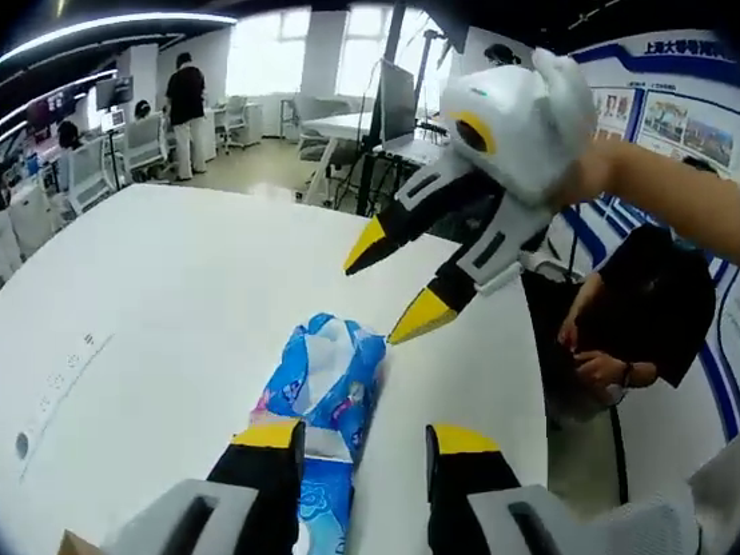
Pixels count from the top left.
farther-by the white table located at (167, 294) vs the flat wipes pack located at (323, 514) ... 19 centimeters
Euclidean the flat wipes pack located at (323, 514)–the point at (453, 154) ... 27 centimeters
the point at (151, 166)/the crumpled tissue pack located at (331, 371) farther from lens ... the point at (151, 166)
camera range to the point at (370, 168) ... 78 centimeters
